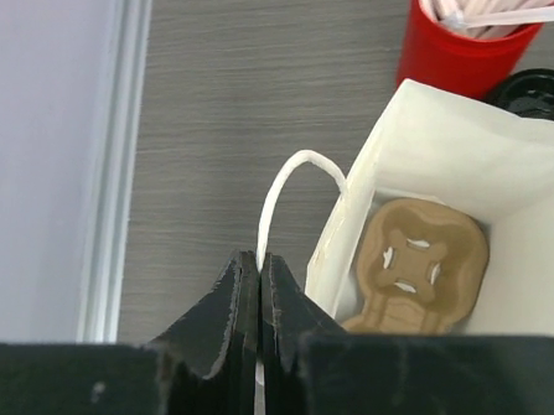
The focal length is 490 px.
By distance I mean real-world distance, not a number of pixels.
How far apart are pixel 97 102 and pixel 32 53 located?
123mm

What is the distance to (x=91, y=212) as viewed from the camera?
0.571m

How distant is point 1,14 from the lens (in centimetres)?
43.7

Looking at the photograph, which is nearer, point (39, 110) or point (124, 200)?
point (39, 110)

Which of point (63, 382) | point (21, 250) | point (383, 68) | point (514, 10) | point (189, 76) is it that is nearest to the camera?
point (63, 382)

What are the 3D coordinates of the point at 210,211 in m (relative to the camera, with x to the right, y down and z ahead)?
(-0.071, 0.004, 0.519)

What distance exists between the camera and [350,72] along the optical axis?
1.741 ft

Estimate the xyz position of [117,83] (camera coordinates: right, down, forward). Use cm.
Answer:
(-20.0, -15.5, 60.1)

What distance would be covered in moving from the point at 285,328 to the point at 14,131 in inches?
17.98

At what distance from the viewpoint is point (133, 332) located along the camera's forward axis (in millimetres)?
501

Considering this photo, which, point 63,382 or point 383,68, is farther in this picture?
point 383,68

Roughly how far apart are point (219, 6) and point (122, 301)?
0.359 metres

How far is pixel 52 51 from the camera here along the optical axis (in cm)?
51.2

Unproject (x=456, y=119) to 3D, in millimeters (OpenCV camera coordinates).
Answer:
(91, -45, 246)

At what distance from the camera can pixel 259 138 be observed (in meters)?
0.529

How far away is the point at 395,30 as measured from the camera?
53.4 cm

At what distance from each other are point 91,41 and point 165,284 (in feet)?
1.034

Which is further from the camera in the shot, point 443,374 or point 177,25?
point 177,25

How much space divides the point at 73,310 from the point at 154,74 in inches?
11.33

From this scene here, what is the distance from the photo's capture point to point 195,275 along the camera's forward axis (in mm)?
505

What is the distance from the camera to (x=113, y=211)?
545mm

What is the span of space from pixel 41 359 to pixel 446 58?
0.412 m

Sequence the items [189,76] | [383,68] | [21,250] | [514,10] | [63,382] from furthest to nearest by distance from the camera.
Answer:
[189,76] > [383,68] > [21,250] > [514,10] > [63,382]
